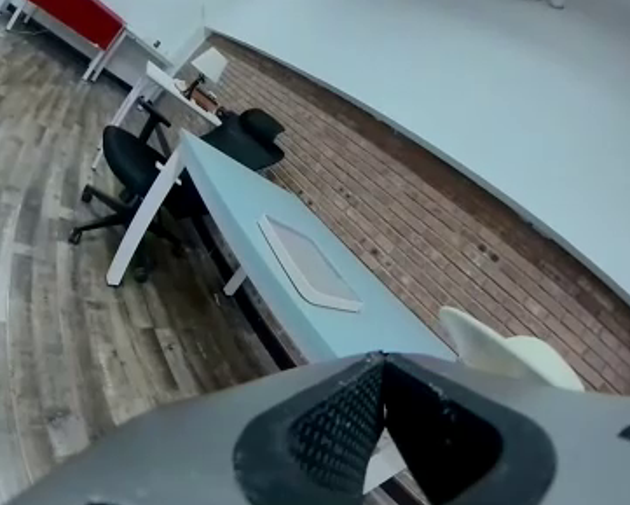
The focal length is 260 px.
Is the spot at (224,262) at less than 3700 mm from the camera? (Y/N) Y
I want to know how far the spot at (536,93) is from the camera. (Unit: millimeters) 874
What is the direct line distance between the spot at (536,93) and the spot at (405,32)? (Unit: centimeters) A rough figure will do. 98
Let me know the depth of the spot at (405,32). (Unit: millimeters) 1331
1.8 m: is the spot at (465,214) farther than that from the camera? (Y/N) N
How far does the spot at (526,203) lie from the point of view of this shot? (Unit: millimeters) 880
